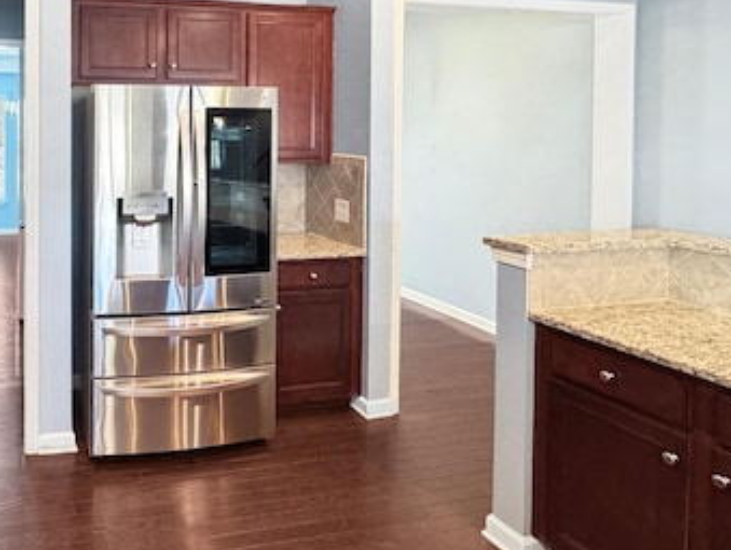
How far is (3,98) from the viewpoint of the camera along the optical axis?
11.5m

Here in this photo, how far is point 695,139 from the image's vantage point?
4.17m

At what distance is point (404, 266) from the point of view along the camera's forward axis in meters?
7.36

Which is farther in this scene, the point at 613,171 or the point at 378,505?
the point at 613,171

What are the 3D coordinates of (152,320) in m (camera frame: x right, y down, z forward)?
(-1.00, 0.21, 3.45)

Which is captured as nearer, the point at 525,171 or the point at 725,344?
the point at 725,344

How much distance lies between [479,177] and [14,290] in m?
4.68

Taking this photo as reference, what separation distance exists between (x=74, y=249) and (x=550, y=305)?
224cm

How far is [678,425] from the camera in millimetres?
2283

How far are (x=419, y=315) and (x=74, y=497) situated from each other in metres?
3.92

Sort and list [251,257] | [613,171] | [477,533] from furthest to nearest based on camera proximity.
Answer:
[613,171]
[251,257]
[477,533]

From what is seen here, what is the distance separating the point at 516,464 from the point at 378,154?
1.82 metres

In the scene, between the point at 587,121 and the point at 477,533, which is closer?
the point at 477,533

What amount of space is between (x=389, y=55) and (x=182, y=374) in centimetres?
197

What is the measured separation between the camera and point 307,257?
13.2 ft

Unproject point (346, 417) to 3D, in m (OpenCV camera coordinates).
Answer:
(-0.12, 0.77, 4.27)

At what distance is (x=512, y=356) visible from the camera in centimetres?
291

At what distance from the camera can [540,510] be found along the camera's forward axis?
2.87m

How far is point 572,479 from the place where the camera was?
8.89ft

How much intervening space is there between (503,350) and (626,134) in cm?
216

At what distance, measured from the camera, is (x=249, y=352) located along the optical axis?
3.71m

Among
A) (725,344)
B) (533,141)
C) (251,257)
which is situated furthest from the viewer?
(533,141)

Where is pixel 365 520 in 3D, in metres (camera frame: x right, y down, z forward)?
(-0.02, 0.97, 3.15)
